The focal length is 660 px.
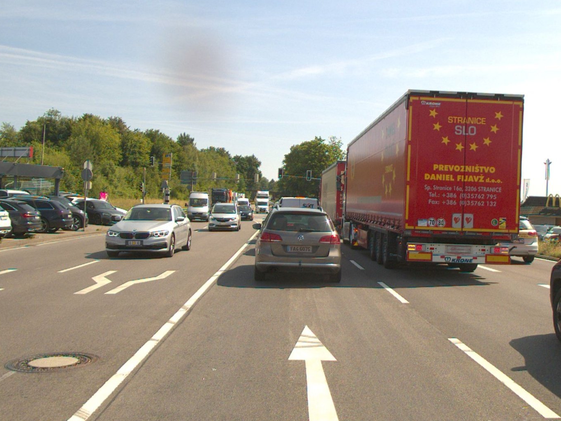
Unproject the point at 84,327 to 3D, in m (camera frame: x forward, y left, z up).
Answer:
(8.26, 2.38, -1.36)

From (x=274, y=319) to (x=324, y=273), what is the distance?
453 centimetres

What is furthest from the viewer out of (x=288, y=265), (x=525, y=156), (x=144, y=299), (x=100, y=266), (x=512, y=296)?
(x=100, y=266)

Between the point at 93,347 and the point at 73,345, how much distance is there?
26 cm

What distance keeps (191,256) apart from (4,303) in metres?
9.48

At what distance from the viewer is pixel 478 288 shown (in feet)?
42.8

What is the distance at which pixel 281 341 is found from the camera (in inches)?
294

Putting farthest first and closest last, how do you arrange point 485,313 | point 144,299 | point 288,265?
1. point 288,265
2. point 144,299
3. point 485,313

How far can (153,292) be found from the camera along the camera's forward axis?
11.4 meters

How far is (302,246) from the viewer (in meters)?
12.8

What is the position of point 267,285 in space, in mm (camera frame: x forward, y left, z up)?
(12677, 234, -1359)

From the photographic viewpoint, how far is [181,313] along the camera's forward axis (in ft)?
30.3

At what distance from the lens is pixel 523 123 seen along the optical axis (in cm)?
1435

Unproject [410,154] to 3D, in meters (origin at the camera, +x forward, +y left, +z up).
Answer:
(14.30, -2.84, 1.16)

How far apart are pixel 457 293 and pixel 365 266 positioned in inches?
215

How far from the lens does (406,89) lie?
47.0 feet

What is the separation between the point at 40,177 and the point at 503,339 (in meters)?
42.0

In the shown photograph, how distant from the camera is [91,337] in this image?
7.74 meters

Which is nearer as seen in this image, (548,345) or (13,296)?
(548,345)

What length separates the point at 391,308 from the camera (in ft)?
33.0

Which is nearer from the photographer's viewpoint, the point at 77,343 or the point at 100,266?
the point at 77,343

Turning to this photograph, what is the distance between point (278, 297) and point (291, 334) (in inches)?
128
